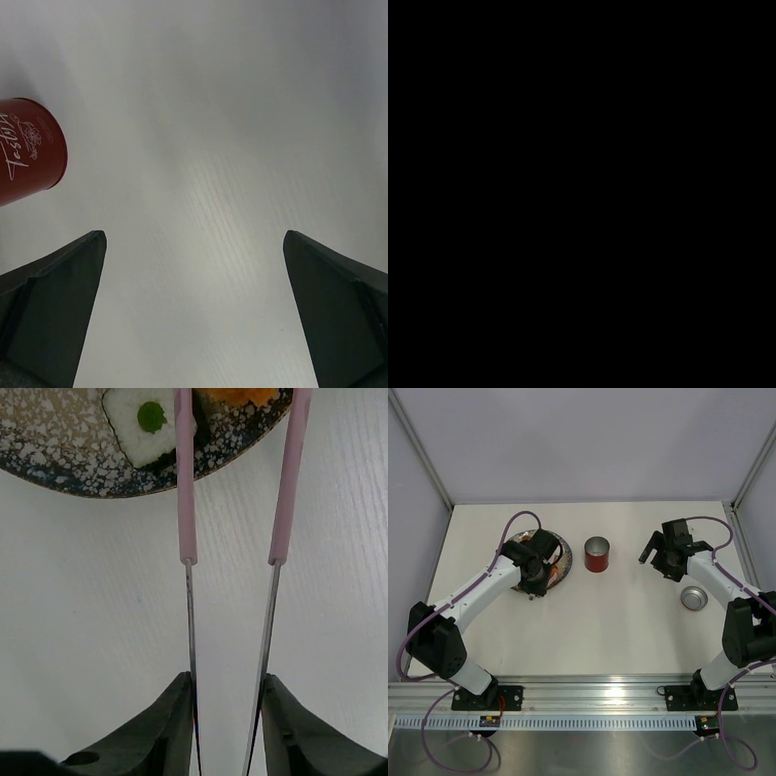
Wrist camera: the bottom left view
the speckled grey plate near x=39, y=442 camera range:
0.225 m
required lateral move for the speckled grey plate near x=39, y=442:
left
